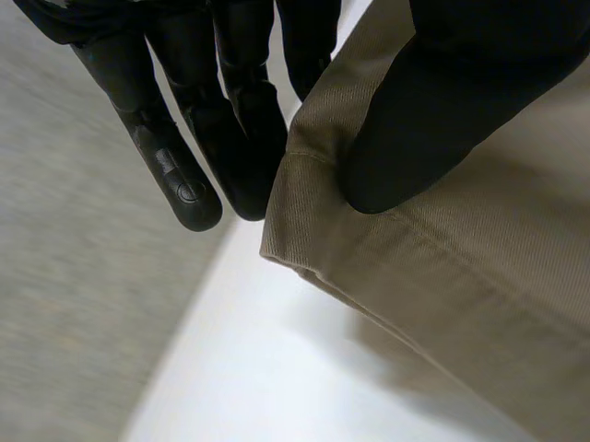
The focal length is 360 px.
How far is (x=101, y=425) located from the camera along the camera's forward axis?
0.579m

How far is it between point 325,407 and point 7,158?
552 millimetres

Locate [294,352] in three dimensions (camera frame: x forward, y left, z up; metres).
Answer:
(0.323, 0.001, -0.115)

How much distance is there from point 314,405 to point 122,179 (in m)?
0.486

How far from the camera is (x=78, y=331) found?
0.562 metres

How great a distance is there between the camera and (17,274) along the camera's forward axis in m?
0.521

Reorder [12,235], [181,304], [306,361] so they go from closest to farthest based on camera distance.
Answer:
[306,361] < [12,235] < [181,304]

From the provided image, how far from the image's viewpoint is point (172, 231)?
24.94 inches

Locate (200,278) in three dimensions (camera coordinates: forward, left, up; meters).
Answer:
(0.651, 0.172, -0.098)

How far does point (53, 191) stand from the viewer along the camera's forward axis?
0.543 m

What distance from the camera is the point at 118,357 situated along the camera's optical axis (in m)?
0.591

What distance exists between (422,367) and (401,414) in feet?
0.103

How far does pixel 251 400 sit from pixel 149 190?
410 millimetres

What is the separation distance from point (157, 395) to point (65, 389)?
144mm

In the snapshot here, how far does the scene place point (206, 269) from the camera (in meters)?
0.655

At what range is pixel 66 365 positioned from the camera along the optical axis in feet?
1.816

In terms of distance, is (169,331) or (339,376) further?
(169,331)

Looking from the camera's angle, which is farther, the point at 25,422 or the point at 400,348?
the point at 25,422

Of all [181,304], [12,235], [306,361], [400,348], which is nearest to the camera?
[400,348]

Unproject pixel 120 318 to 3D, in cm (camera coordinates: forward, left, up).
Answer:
(59.2, 28.9, -15.5)

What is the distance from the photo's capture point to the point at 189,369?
49.4 cm

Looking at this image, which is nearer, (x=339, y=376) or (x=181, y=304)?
(x=339, y=376)

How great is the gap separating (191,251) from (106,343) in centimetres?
19.9
